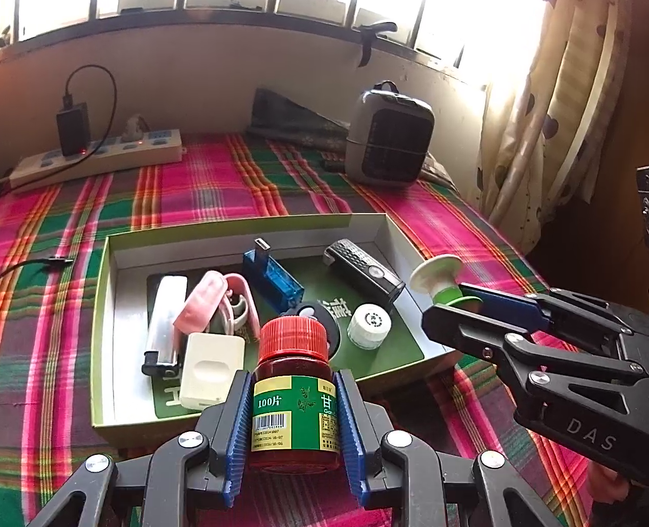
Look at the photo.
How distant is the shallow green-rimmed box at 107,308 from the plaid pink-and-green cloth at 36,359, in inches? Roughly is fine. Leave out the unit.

3

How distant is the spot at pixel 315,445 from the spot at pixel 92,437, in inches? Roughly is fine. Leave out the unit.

5

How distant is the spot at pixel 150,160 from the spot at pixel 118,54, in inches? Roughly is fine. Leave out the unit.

8

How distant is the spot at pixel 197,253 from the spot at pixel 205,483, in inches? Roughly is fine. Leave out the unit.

8

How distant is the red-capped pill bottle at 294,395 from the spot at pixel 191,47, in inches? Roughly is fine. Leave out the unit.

19

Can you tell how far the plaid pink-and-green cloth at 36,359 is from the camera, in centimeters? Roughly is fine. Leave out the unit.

14

